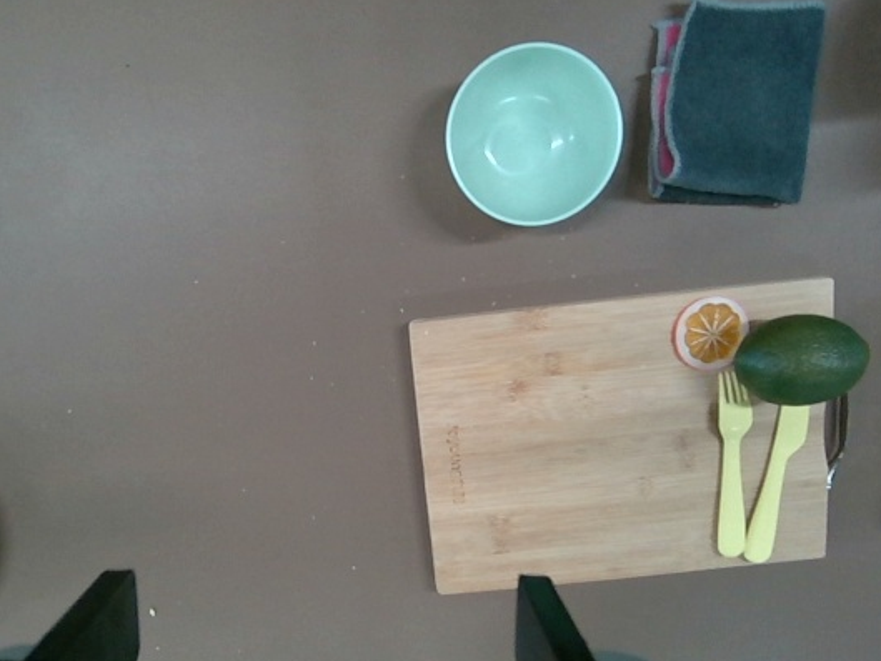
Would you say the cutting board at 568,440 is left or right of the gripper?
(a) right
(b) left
a
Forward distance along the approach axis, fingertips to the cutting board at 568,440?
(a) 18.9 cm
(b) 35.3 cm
b
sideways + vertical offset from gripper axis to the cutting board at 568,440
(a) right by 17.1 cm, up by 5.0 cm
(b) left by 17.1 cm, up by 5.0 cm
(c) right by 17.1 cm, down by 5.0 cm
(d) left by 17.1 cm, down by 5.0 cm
c
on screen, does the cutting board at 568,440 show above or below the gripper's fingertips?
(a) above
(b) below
a
